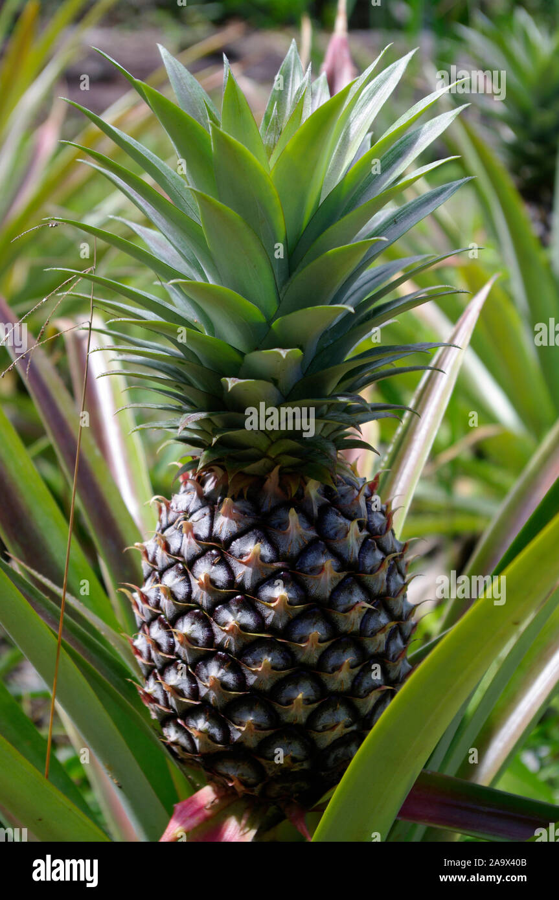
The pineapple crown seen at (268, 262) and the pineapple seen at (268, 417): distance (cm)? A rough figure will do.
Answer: That's roughly 7 cm.
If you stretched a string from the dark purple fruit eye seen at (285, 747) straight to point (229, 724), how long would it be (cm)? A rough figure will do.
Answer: Looks like 3 cm.
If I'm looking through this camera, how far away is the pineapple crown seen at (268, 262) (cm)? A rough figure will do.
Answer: Depth: 43 cm.
